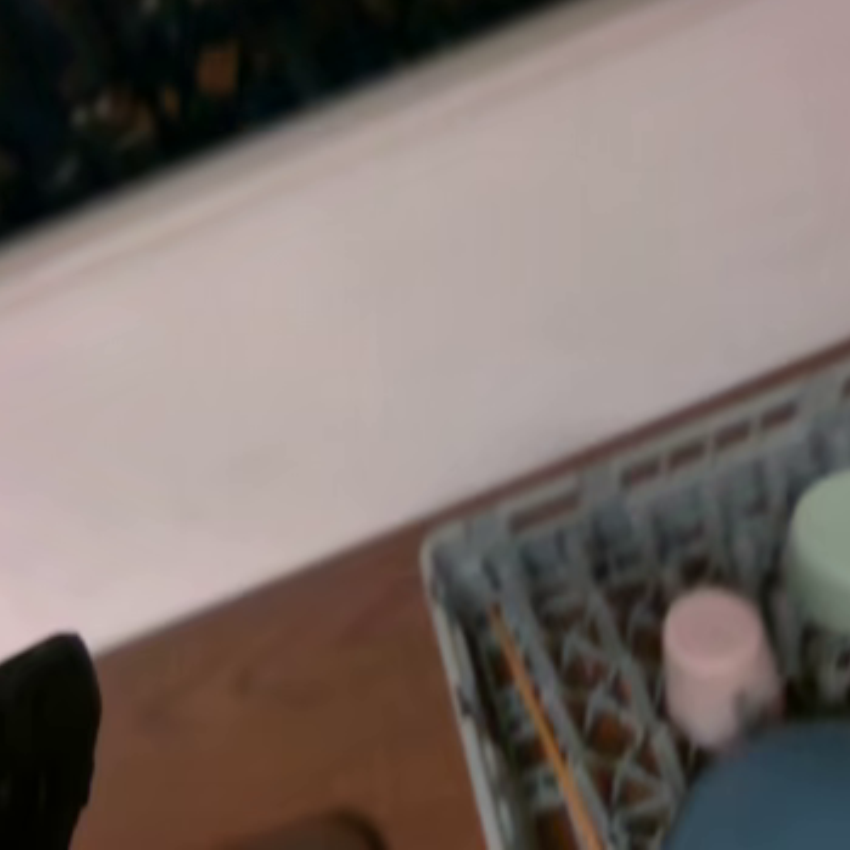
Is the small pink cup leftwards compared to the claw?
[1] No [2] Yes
1
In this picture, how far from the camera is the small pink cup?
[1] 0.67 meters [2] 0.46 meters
2
